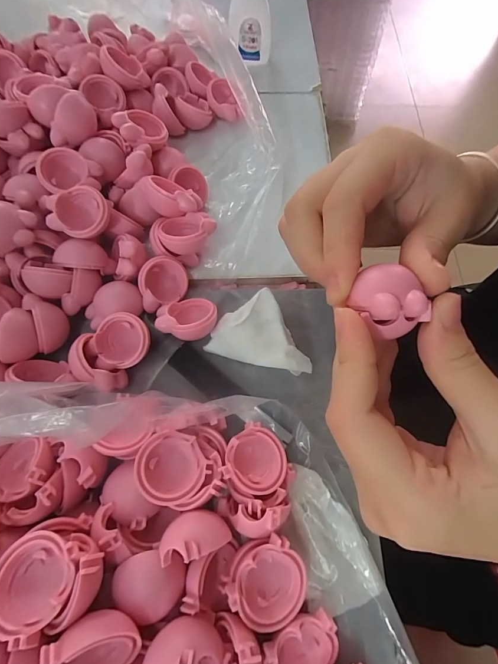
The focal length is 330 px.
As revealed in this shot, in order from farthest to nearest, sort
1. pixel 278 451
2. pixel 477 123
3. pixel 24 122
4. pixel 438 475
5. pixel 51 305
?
pixel 477 123 > pixel 24 122 > pixel 51 305 > pixel 278 451 > pixel 438 475

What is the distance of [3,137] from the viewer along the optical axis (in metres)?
0.213

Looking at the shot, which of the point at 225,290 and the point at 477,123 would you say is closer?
the point at 225,290

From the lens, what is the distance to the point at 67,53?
0.806ft

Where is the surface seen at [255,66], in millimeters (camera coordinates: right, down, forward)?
(7, -244, 304)

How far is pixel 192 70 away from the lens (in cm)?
26.3

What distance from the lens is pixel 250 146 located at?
25.6 cm

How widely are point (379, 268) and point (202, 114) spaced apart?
204mm

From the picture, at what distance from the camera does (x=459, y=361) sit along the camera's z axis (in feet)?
0.398

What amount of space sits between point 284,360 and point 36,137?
210mm

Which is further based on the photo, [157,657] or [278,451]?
[278,451]

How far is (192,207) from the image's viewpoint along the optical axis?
7.84 inches

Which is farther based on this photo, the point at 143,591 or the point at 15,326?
the point at 15,326

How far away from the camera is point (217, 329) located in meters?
0.194

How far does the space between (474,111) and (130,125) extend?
2.156m

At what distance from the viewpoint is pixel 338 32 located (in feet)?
3.676

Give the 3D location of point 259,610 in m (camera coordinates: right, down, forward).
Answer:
(0.004, 0.110, 0.133)

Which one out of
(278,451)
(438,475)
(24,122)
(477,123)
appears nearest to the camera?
(438,475)

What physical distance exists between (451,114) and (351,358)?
2132 mm

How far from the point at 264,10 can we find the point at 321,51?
45.18 inches

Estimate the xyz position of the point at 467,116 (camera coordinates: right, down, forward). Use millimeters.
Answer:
(1120, -1106, 1673)

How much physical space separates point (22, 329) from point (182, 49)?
25.2 cm

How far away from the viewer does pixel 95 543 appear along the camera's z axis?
0.430ft
